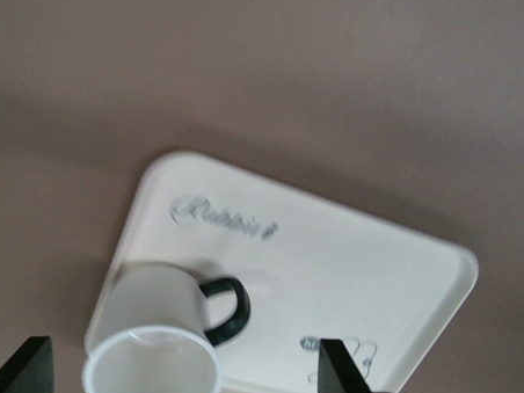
To touch the cup at [152, 376], the robot must shift its gripper 3.9 centimeters to the left, 10.1 centimeters down and 18.6 centimeters forward.
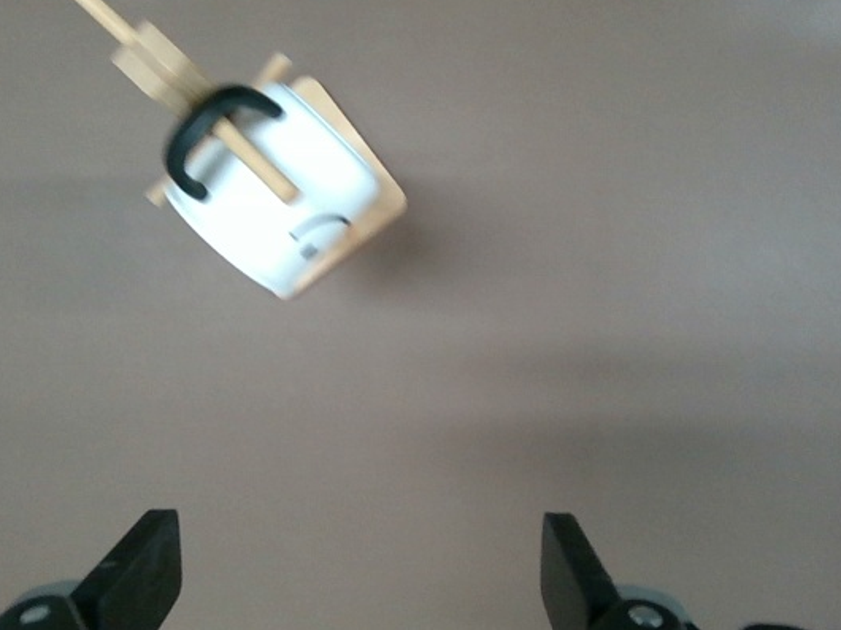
To touch the white cup at [270, 238], the robot must shift its gripper 5.9 centimeters to the left, 8.7 centimeters up and 17.3 centimeters forward.
